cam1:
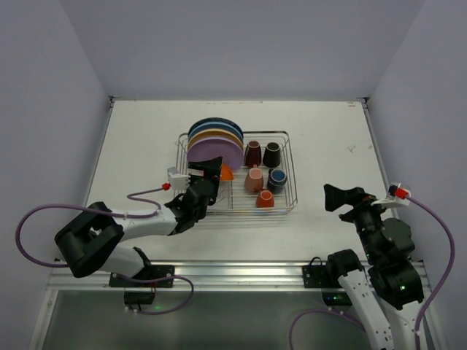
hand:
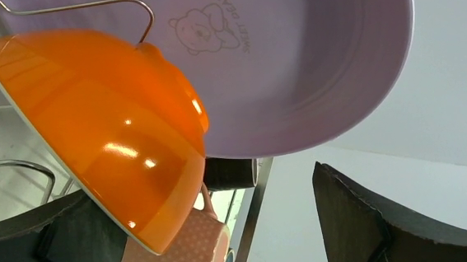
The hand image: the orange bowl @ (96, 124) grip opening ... 9 centimeters
